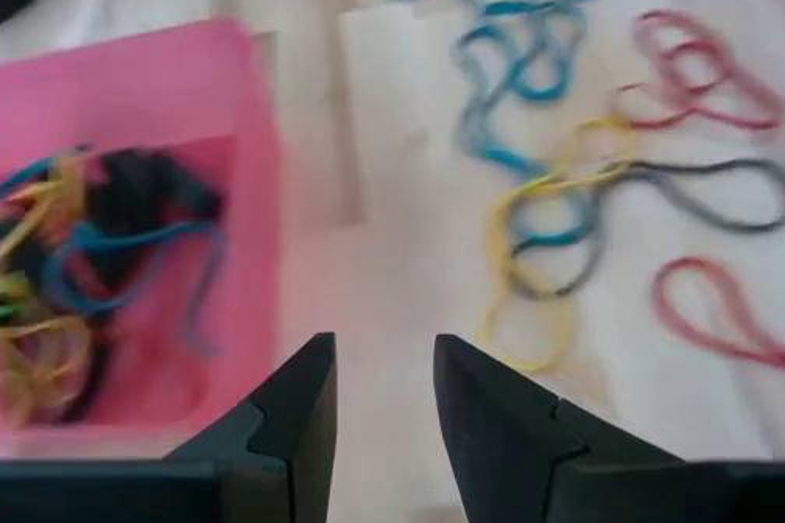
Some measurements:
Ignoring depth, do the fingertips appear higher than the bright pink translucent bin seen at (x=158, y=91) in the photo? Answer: No
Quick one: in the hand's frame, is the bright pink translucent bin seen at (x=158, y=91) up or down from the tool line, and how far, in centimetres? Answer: 5.2 cm up
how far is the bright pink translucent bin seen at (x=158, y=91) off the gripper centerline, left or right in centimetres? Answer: 10.9 cm left
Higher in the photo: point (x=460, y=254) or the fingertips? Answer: Point (x=460, y=254)
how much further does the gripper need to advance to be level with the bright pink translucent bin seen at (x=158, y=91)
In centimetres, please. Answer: Around 19.0 cm
